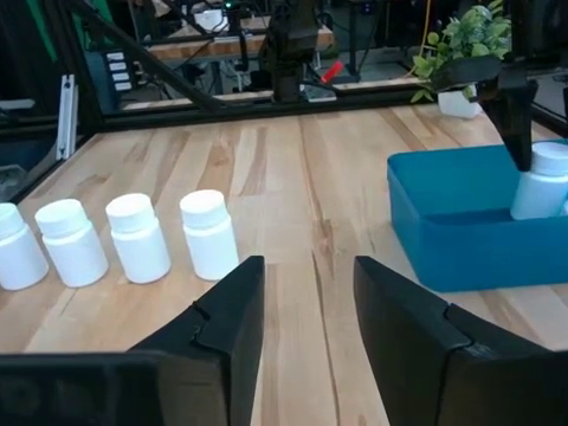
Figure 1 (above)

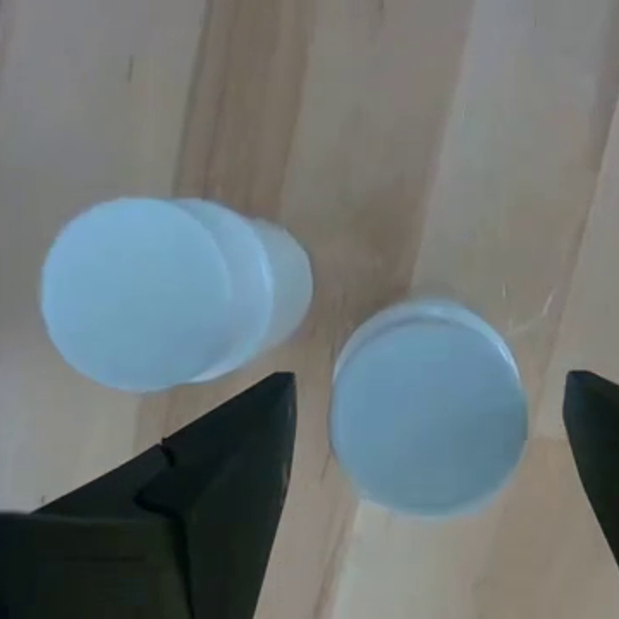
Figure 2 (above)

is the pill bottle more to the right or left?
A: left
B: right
B
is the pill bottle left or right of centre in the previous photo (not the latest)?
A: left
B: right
A
